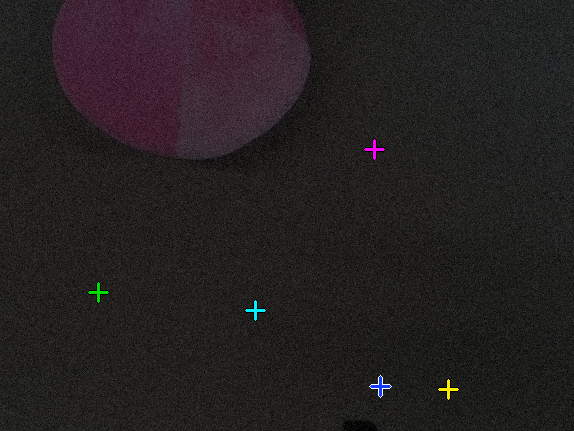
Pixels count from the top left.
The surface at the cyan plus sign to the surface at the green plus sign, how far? 14.5 centimeters.
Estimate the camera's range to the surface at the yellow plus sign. 62.1 centimeters.
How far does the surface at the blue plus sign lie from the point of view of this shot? 61.3 centimeters.
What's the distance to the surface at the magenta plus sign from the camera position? 56.1 centimeters.
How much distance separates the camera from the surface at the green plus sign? 56.4 centimeters.
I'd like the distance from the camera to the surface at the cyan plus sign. 58.3 centimeters.
